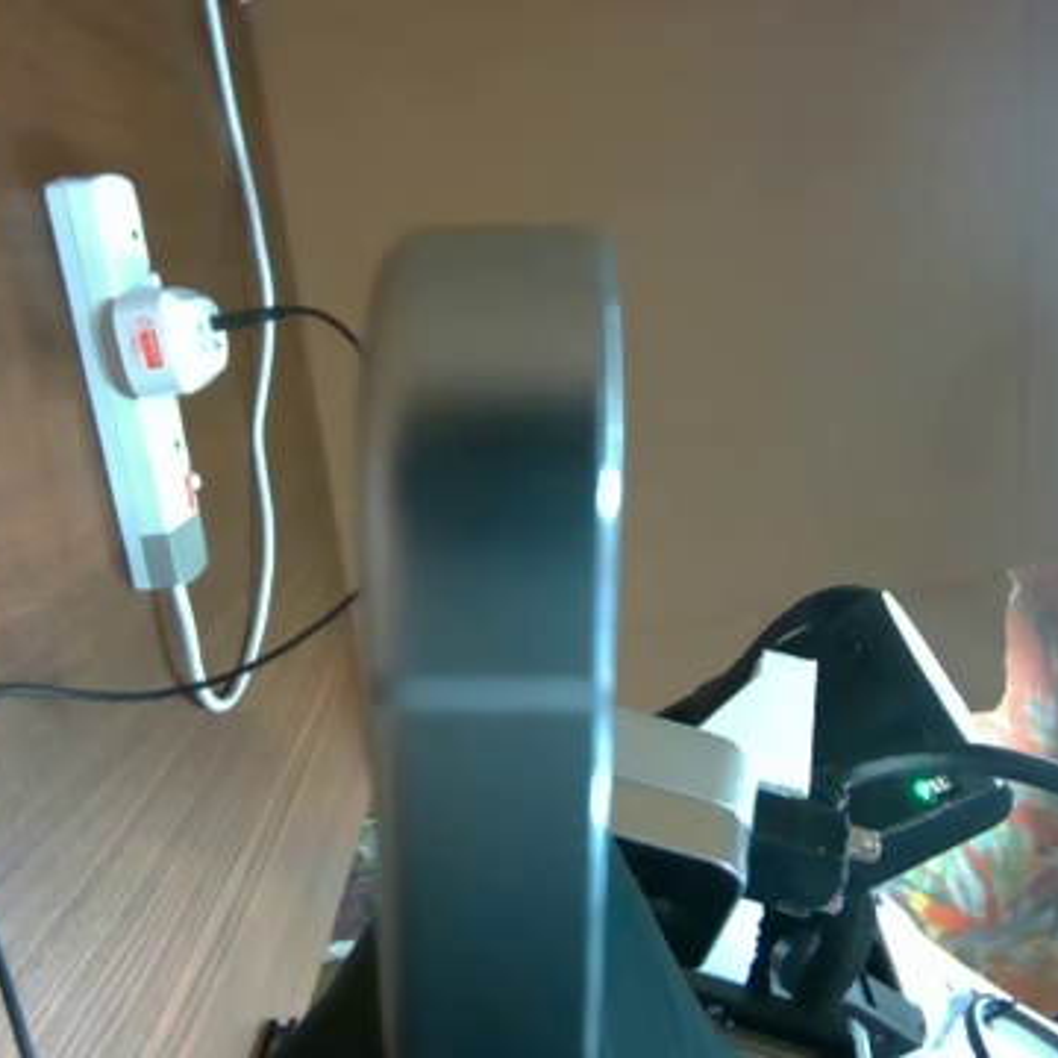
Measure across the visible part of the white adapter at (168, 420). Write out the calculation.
True span ≈ 20.1 cm
Edge pixels: (114, 174), (202, 570)
Apparent span = √((202 - 114)² + (570 - 174)²) = 406 px
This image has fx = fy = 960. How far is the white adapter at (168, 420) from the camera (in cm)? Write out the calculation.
Distance from the camera = focal length · true span / apparent span = 960 · 20.1 / 406 = 47.5 cm
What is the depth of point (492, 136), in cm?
78.7
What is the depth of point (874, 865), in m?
0.244
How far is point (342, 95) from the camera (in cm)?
77.8
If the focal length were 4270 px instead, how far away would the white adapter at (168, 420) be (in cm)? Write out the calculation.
Distance from the camera = focal length · true span / apparent span = 4270 · 20.1 / 406 = 211.4 cm
